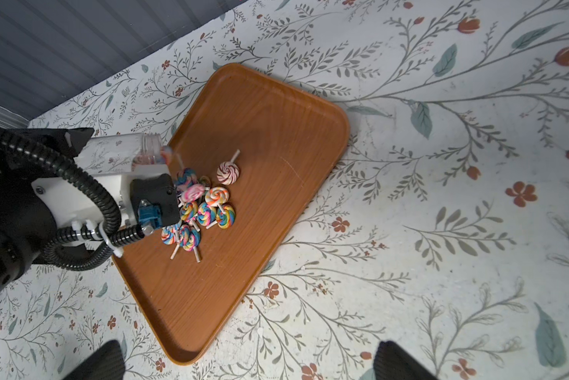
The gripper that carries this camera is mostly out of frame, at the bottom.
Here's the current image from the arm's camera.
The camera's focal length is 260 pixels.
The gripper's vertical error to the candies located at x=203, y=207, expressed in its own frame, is 1.8 inches down.
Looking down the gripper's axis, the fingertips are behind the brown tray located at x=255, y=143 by 9.6 inches.
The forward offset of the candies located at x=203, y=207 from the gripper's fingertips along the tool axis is 8.4 inches.
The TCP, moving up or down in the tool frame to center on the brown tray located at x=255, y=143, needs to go 0.7 inches up.
